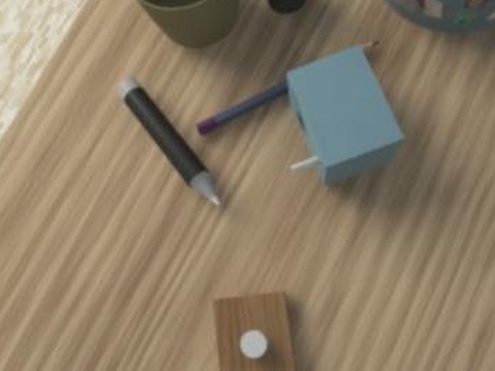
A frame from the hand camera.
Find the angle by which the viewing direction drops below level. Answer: ~73 deg
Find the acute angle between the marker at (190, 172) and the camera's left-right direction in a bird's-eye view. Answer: ~52 deg
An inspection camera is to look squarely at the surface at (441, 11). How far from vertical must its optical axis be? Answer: ~78 deg
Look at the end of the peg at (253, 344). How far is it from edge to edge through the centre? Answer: ~15 mm
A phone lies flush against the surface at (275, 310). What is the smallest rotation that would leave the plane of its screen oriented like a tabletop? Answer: ~0 deg
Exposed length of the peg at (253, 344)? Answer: ~10 mm
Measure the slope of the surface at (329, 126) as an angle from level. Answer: ~0 deg
